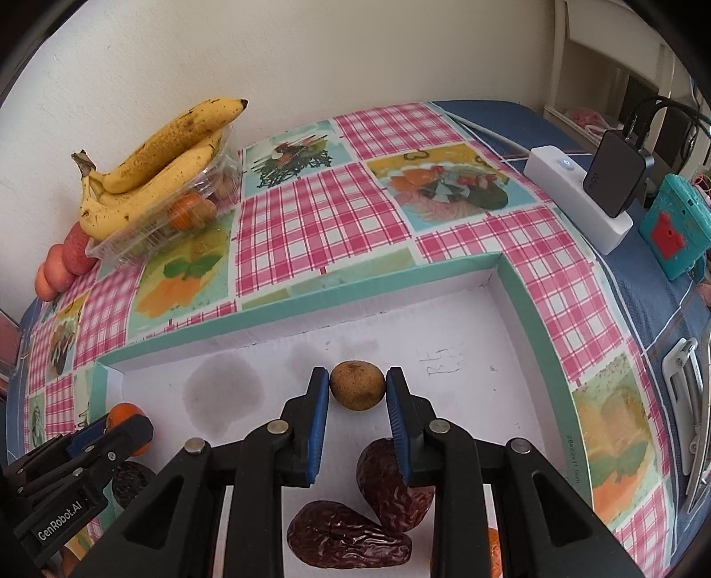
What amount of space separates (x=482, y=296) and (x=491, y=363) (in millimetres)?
39

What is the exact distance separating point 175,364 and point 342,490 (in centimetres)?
13.1

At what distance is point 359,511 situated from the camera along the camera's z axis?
102 mm

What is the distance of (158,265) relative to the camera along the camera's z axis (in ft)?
0.671

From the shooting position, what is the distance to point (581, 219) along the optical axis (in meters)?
0.156

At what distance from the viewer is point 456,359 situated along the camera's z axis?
130 millimetres

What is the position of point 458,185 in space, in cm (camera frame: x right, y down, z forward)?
(8.2, -9.4, 18.8)

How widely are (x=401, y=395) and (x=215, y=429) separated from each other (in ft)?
0.358

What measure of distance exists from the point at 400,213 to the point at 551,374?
0.136m

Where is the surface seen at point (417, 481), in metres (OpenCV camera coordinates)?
(0.018, 0.049, 0.063)

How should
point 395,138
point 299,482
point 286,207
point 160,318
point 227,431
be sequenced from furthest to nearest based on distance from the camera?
point 395,138 > point 286,207 > point 160,318 > point 227,431 > point 299,482

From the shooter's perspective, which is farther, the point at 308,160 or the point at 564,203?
the point at 308,160

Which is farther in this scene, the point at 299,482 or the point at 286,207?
the point at 286,207

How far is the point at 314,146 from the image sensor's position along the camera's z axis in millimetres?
257

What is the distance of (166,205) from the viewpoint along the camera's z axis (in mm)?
168

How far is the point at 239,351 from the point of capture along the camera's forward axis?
0.149 m

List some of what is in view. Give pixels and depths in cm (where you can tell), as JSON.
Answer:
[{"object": "black charger", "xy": [596, 187]}, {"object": "teal box", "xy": [671, 222]}, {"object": "small brown round fruit", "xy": [357, 390], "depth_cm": 11.2}]

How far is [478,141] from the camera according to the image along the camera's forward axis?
0.751 feet
